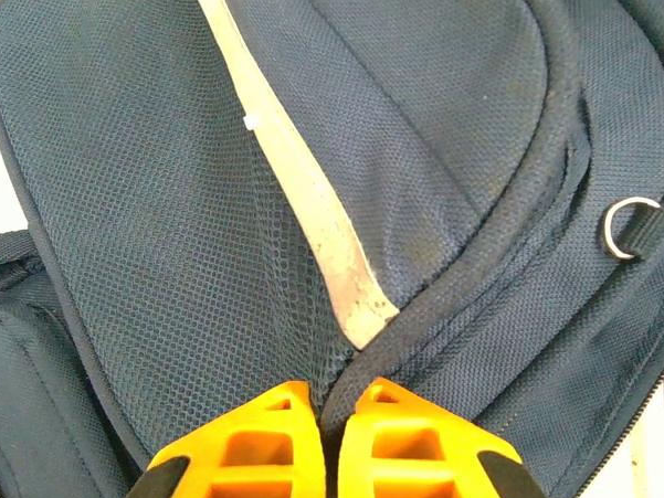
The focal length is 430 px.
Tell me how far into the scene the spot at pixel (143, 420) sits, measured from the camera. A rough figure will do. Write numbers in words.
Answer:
One hundred sixteen millimetres
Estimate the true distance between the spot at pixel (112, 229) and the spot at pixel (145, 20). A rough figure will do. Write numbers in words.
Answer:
Seventy-four millimetres
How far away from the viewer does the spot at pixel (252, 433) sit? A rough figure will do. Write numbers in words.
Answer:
Seventy-one millimetres
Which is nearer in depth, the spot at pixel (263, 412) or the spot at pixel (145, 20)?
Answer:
The spot at pixel (263, 412)
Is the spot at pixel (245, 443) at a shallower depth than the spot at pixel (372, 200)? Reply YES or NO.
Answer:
YES
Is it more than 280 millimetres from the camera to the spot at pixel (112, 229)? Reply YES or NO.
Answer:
NO
